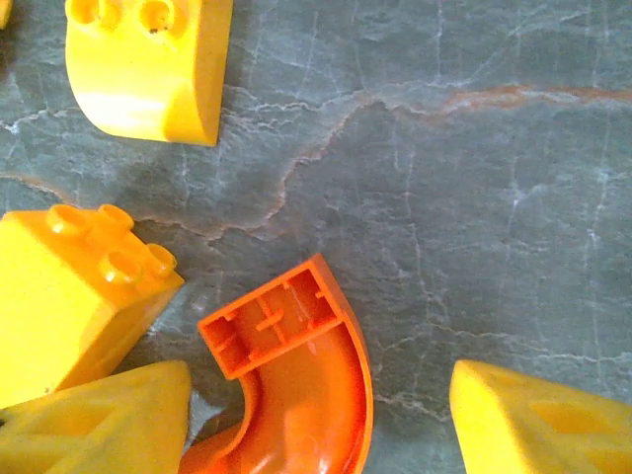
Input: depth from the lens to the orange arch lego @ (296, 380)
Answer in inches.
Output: 4.0 in
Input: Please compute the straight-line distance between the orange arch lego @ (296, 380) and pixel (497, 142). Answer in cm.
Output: 8.1 cm
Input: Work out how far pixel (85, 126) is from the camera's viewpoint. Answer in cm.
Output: 11.0 cm
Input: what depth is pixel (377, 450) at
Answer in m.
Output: 0.106 m
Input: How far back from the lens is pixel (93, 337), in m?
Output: 0.082 m
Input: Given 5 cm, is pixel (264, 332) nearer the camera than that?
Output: No
